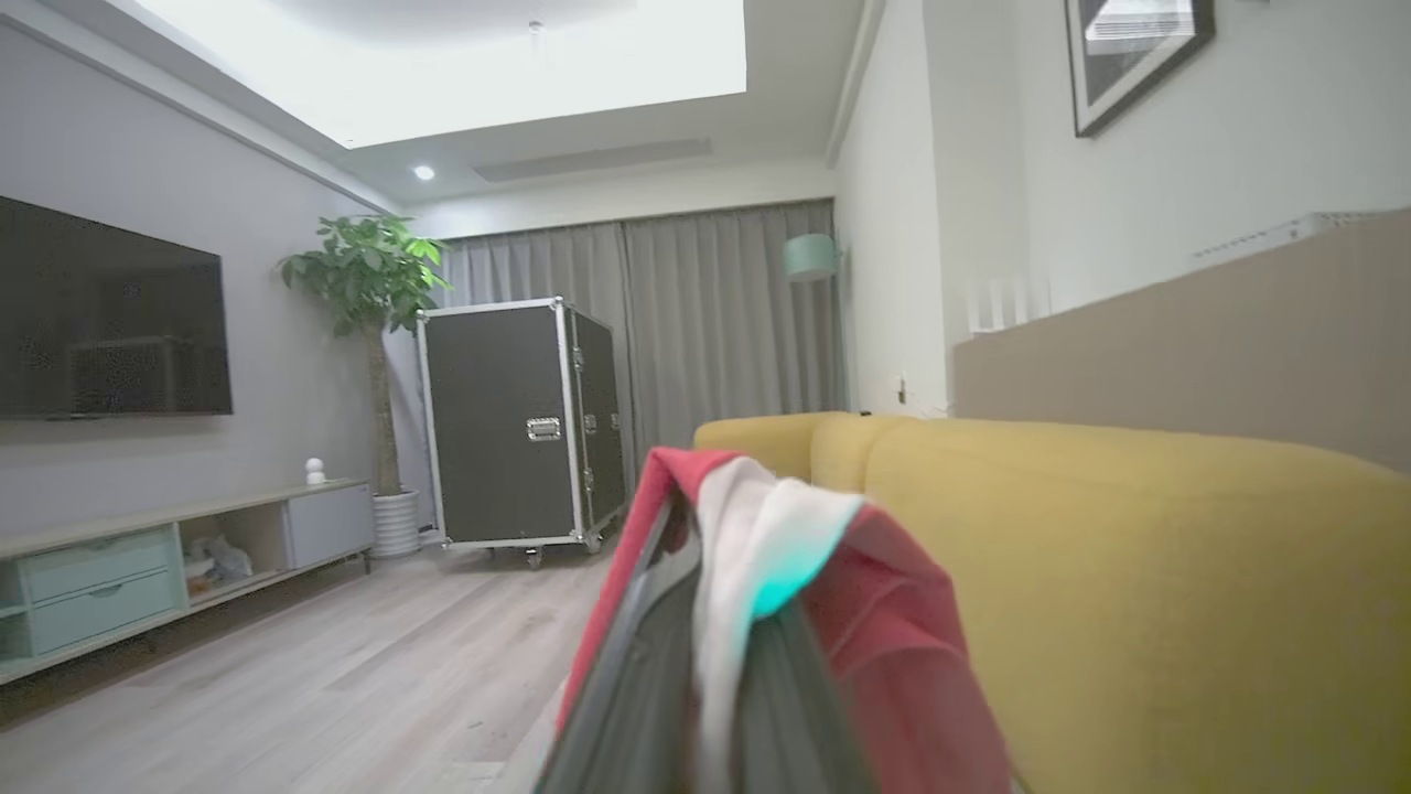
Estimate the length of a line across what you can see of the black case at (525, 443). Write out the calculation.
True size ≈ 116.3 cm
Opposite edges: (511, 303), (536, 550)
Size in pixels = √((536 - 511)² + (550 - 303)²) = 248 px
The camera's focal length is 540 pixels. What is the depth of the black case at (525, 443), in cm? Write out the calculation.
Depth = focal length · true size / size in pixels = 540 · 116.3 / 248 = 253.2 cm
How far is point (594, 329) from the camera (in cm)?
298.4
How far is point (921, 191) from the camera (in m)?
1.759
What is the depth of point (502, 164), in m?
3.338
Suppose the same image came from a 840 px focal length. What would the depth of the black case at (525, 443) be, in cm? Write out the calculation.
Depth = focal length · true size / size in pixels = 840 · 116.3 / 248 = 393.9 cm
